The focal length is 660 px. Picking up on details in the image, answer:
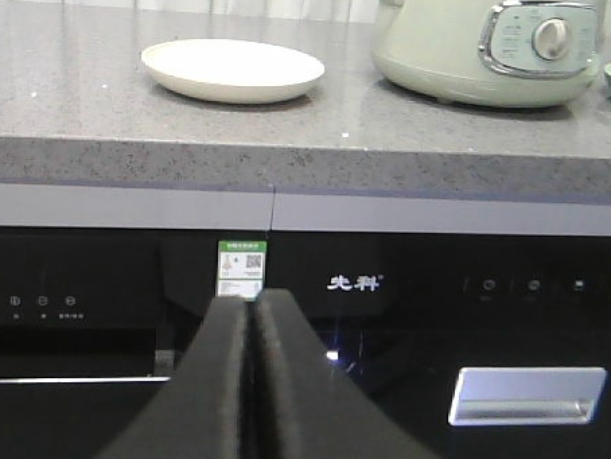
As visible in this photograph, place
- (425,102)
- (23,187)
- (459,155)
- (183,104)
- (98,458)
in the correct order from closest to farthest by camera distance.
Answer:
(98,458)
(23,187)
(459,155)
(183,104)
(425,102)

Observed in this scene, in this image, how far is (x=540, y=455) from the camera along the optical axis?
0.801m

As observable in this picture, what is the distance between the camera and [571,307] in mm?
708

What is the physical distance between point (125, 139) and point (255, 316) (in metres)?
0.462

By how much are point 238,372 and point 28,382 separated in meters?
0.599

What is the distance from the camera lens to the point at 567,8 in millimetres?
645

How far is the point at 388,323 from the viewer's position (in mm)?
681

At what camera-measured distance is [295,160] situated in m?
0.571

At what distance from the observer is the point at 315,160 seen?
22.61 inches

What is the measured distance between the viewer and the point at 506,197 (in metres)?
0.625

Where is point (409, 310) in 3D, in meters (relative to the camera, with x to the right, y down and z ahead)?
(0.102, 0.079, 0.677)

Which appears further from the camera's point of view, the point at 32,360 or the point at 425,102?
the point at 425,102

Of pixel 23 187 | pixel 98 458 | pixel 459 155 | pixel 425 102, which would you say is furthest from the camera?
pixel 425 102

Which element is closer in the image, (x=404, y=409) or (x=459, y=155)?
(x=459, y=155)

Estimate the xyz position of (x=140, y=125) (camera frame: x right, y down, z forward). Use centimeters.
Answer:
(-14.4, -9.0, 56.8)

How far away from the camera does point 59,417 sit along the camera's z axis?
0.655 metres

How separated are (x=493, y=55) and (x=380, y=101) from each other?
0.399ft

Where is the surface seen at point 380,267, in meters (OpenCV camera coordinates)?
(0.071, 0.035, 0.649)

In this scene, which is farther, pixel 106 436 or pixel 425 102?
pixel 425 102

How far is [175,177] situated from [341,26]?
639 mm

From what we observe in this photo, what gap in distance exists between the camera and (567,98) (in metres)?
0.709

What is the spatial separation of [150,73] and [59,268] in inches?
9.95

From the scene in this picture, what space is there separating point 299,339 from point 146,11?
1.076 meters
